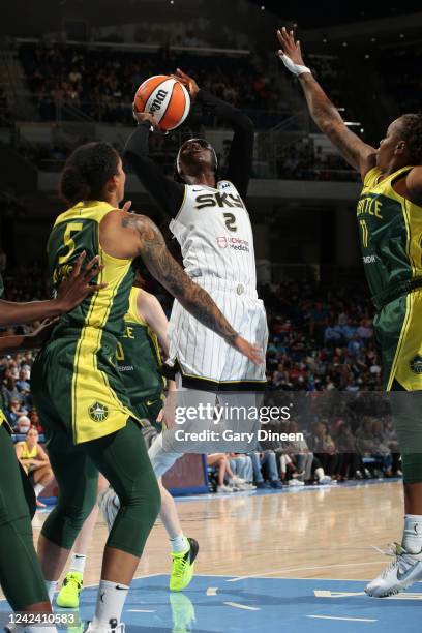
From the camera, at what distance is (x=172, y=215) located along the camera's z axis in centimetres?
559

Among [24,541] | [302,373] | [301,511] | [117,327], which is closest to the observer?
[24,541]

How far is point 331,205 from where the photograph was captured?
93.8 feet

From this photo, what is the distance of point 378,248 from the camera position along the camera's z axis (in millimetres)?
4461

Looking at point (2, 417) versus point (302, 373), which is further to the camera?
point (302, 373)

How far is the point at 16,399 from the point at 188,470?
2825 mm

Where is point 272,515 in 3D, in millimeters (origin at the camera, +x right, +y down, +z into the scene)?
(727, 2351, 11617)

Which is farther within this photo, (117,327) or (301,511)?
(301,511)

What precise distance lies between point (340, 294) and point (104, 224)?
75.5 feet

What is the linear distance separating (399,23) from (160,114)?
2648cm

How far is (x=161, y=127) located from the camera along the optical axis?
5.39m

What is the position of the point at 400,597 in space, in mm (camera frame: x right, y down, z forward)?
(1118, 1654, 5797)

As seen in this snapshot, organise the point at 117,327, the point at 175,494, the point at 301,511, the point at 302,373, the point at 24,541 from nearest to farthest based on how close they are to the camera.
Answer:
the point at 24,541
the point at 117,327
the point at 301,511
the point at 175,494
the point at 302,373

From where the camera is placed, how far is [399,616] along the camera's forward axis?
5.15 metres

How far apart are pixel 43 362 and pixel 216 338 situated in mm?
1917

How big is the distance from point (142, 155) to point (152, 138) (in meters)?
16.7

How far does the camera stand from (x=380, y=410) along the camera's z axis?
1662 centimetres

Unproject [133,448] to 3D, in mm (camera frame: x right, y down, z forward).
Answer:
(-304, 520, 3879)

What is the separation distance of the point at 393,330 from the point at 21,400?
10.9 meters

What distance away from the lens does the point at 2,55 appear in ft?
82.4

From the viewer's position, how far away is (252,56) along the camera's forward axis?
96.5 ft

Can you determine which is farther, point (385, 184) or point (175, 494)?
point (175, 494)

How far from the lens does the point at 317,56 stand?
3073 cm
